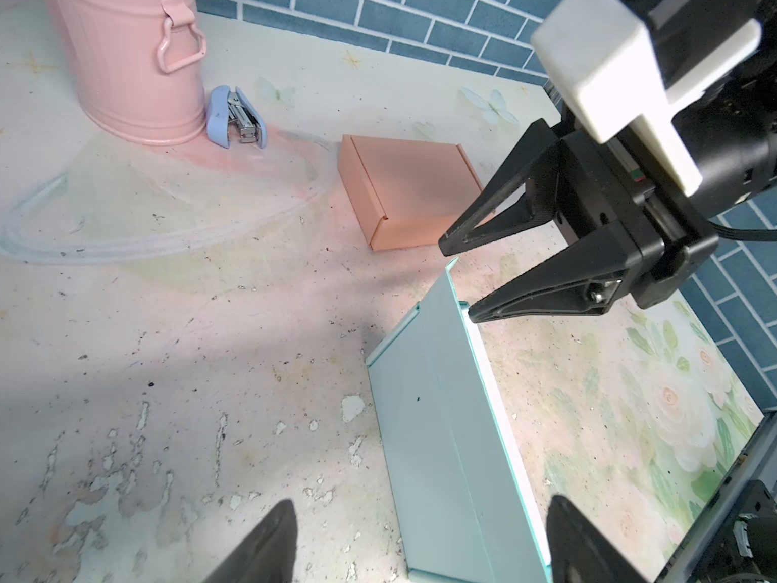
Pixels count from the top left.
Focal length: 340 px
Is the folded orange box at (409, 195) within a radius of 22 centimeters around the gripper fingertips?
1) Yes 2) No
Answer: 2
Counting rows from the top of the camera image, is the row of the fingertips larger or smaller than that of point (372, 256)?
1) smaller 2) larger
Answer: 2
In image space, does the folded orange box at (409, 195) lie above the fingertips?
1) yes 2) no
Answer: 1
